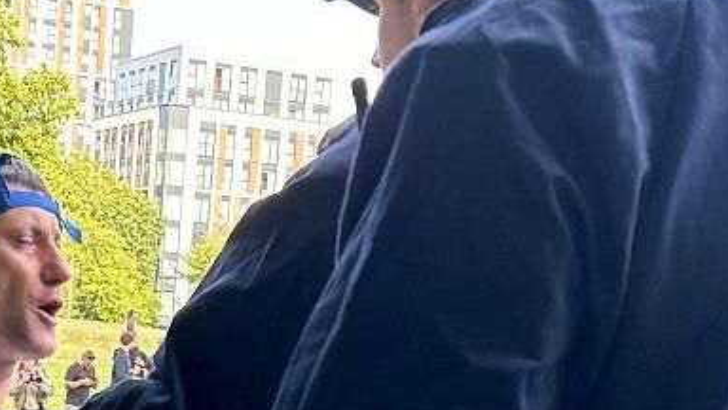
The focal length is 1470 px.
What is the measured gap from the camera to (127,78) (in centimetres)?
1488

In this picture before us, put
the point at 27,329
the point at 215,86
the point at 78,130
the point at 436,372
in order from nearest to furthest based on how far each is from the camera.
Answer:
the point at 436,372 → the point at 27,329 → the point at 215,86 → the point at 78,130

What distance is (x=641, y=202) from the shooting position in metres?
0.56

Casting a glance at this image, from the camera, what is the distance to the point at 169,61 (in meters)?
13.3

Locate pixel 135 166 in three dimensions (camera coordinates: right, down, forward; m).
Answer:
(-2.54, -0.44, 16.24)

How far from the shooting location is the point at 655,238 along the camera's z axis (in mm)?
558

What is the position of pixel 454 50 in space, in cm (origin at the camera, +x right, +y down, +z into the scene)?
(3, -6, 55)

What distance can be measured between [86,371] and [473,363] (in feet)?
28.2

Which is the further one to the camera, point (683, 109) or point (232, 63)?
point (232, 63)

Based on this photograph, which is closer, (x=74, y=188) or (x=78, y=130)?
(x=74, y=188)

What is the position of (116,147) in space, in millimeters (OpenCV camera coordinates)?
(-2817, -669, 16612)

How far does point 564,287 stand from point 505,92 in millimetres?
73

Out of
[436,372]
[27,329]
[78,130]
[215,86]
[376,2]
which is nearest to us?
[436,372]

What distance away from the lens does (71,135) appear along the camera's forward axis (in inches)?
598

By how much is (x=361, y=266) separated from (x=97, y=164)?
57.2 feet

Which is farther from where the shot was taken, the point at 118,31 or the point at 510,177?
the point at 118,31

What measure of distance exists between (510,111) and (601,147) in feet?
0.12

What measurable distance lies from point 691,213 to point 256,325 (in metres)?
0.34

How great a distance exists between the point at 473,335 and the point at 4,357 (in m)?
1.07

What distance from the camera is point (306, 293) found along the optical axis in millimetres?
833

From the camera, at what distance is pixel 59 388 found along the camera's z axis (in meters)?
11.0

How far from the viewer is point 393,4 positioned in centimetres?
120

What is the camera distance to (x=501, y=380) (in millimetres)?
510
